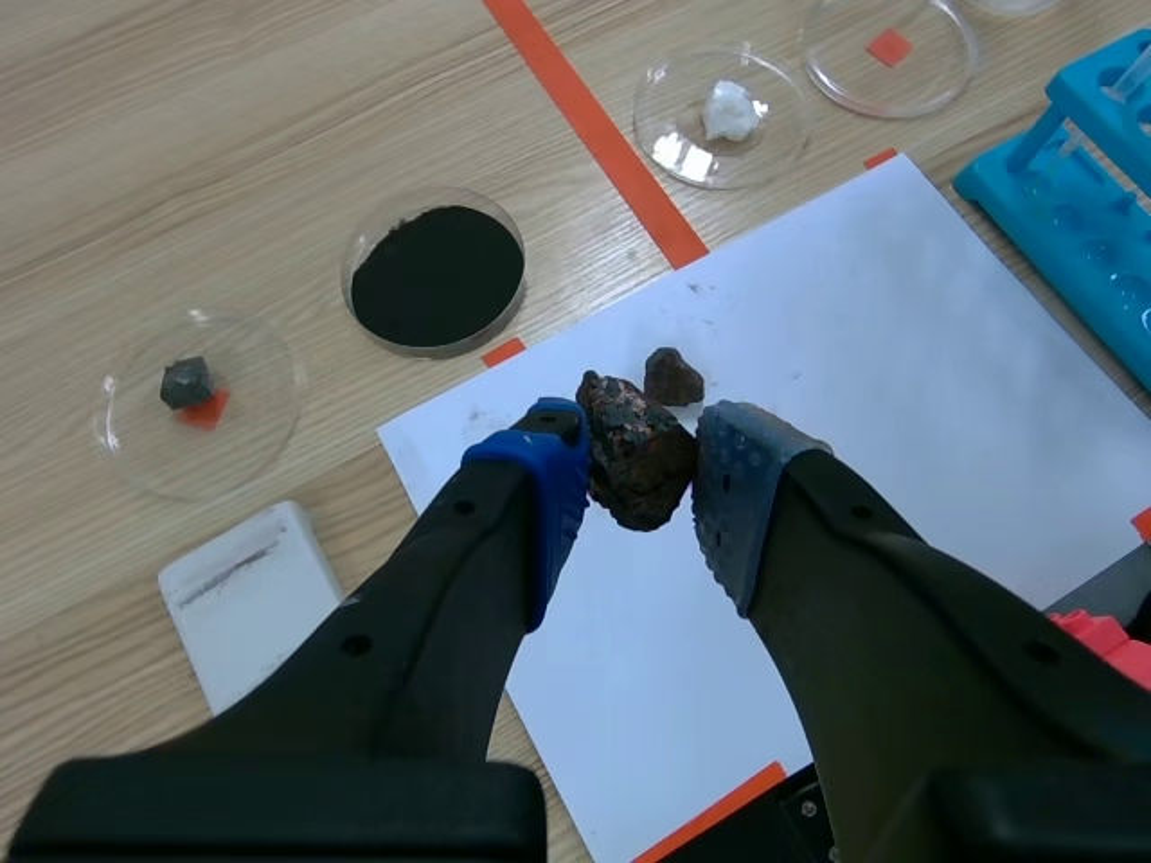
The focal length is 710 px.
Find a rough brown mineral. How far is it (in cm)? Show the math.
Position in the image: (641, 450)
Endpoints: (592, 455), (694, 438)
Size in pixels = √((694 − 592)² + (455 − 438)²) = 103 px
Actual size ≈ 2.1 cm
Depth = focal length × actual size ÷ size in pixels = 710 × 2.1 ÷ 103 = 14.5 cm
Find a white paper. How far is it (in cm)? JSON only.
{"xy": [860, 315], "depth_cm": 33.0}
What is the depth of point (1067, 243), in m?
0.322
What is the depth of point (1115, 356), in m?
0.319
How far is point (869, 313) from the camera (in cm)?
33.0
